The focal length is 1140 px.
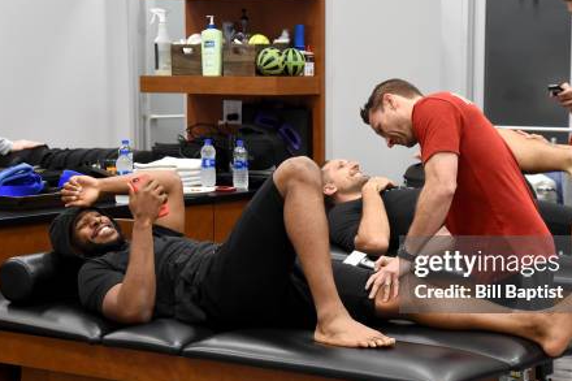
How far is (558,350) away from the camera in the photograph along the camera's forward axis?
3.05 meters

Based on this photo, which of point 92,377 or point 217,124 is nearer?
point 92,377

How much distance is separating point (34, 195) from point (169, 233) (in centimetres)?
62

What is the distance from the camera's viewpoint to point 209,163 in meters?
5.08

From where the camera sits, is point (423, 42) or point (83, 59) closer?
point (423, 42)

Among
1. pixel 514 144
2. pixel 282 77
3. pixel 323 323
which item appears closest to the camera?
pixel 323 323

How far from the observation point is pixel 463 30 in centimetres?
597

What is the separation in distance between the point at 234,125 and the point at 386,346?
124 inches

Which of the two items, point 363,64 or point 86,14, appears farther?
point 86,14

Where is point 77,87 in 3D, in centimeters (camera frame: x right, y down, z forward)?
(-133, -65, 732)

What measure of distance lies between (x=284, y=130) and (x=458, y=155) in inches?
99.9

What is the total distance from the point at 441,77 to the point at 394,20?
415 millimetres

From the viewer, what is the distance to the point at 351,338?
299cm

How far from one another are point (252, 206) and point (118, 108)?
4469 mm

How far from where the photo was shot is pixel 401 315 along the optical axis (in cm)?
327

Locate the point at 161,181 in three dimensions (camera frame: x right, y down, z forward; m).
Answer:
(-0.44, -0.03, 4.05)

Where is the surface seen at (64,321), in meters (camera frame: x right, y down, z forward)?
(-0.64, 0.38, 3.35)

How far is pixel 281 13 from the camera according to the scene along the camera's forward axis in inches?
228

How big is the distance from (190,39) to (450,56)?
1.37 meters

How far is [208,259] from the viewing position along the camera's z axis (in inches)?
131

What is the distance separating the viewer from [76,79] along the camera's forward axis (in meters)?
7.31

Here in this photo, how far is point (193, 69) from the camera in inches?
229

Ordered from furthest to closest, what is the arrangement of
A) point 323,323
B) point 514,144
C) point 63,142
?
1. point 63,142
2. point 514,144
3. point 323,323
